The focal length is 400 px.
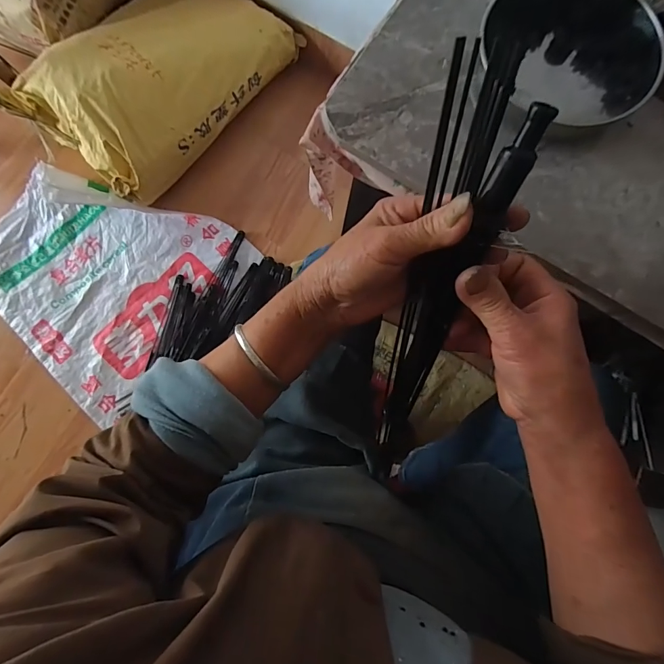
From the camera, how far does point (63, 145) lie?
1.04 metres

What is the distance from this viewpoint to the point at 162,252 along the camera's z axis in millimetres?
1118

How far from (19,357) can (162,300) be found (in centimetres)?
46.7

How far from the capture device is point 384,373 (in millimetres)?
1075

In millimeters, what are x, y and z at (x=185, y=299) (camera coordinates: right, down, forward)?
(-411, -91, 1087)

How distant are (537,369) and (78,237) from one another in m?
1.27

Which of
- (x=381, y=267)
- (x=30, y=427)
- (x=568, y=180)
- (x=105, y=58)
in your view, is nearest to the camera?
(x=381, y=267)

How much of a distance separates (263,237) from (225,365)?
2.998ft

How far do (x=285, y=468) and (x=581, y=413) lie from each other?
0.955 feet

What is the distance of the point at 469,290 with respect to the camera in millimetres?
253

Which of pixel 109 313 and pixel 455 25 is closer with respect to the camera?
pixel 455 25

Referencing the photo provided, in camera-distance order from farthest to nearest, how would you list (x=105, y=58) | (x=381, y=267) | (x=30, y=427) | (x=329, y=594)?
1. (x=30, y=427)
2. (x=105, y=58)
3. (x=381, y=267)
4. (x=329, y=594)

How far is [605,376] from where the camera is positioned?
1091 millimetres

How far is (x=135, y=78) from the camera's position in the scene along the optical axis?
0.95 meters

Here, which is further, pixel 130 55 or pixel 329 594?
pixel 130 55

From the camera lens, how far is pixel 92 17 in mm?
1120

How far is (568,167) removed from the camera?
13.34 inches

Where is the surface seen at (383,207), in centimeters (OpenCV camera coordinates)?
(3.4, -8.4, 27.2)

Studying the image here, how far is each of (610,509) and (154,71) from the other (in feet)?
3.99

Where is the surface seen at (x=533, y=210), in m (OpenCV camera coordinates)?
(0.162, -0.099, 0.333)

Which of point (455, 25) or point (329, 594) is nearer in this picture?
point (329, 594)

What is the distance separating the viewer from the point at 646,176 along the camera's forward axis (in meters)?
0.34

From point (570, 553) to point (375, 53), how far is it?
0.41 m
